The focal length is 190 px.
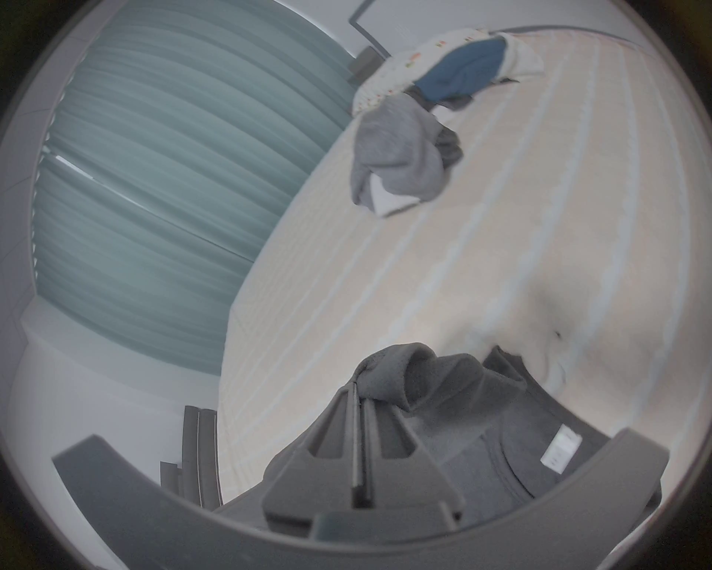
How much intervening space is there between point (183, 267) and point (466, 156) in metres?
1.788

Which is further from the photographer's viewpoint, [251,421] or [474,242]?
[251,421]

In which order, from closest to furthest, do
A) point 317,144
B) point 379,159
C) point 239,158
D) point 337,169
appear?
point 379,159, point 337,169, point 239,158, point 317,144

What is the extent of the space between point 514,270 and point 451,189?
0.150 m

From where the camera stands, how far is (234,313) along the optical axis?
1.111 meters

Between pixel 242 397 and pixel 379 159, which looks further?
pixel 242 397

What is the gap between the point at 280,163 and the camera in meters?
1.112

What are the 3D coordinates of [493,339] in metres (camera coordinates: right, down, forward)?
(0.123, 0.048, 0.145)

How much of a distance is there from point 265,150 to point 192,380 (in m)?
2.410

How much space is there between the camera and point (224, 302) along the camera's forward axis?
4.850 feet

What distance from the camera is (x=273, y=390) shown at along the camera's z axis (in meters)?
0.382

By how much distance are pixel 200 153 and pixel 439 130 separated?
142.1cm

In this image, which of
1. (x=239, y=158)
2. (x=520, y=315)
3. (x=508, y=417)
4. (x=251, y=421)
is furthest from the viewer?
(x=239, y=158)

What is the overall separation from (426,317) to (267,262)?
33.46 inches

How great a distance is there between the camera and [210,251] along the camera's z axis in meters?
1.223

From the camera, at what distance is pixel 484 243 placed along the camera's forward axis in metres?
0.182

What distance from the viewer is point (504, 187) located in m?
0.179

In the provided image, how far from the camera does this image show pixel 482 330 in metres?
0.156

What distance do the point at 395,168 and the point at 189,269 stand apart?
1666 mm

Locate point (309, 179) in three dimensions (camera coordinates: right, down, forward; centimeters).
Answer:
(-25.5, -58.2, 96.1)

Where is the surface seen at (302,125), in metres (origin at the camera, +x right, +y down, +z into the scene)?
(-0.363, -1.070, 1.033)

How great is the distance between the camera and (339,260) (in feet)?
1.246

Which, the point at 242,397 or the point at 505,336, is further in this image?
the point at 242,397
